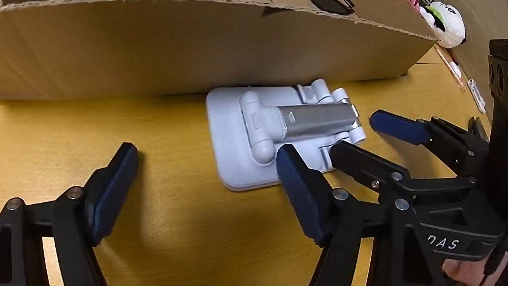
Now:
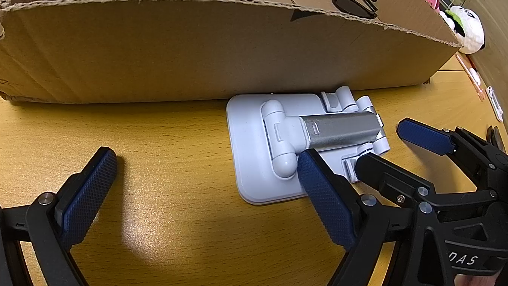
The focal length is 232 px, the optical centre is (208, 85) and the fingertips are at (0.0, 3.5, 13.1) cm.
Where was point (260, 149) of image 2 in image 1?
[239, 138]
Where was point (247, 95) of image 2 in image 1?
[225, 88]
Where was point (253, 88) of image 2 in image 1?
[230, 81]
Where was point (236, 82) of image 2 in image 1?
[214, 76]
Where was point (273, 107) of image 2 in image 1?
[250, 98]
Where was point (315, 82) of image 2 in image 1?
[291, 75]
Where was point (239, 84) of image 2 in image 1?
[217, 77]
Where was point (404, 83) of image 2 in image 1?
[381, 75]
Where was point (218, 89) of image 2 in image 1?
[197, 82]
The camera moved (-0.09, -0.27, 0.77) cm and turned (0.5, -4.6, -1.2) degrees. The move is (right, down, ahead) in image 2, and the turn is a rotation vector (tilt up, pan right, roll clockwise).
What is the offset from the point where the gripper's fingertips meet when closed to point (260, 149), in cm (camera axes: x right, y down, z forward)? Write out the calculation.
In image 1: (239, 138)
Lens distortion: small
Without the rotation = (239, 138) rotated by (-0.5, 4.6, 1.2) degrees = (257, 142)
Disparity in y = 142 - 149 = -7 px, too small to triangulate
Estimated depth ≈ 11.2 cm
Right of the camera ≈ 2.6 cm
Down from the camera ≈ 3.3 cm
From the fingertips = (right, down, depth) - fingertips = (2.6, 3.3, 11.2) - (0.0, 3.5, 13.1) = (2.6, -0.2, -1.9) cm
Would closing now pinch that exact spot? maybe
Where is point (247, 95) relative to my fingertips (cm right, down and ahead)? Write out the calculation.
In image 1: (225, 88)
Lens distortion: small
Without the rotation = (225, 88) rotated by (-0.5, 4.6, 1.2) degrees = (244, 91)
Disparity in y = 91 - 95 = -4 px, too small to triangulate
Estimated depth ≈ 13.5 cm
Right of the camera = (x - centre x) × depth / focal length = (247 - 208) × 13.5 / 232 = 2.3 cm
Down from the camera = (y - centre y) × depth / focal length = (95 - 85) × 13.5 / 232 = 0.6 cm
From the fingertips = (right, down, depth) - fingertips = (2.3, 0.6, 13.5) - (0.0, 3.5, 13.1) = (2.3, -2.9, 0.4) cm
Would closing now pinch that exact spot? no
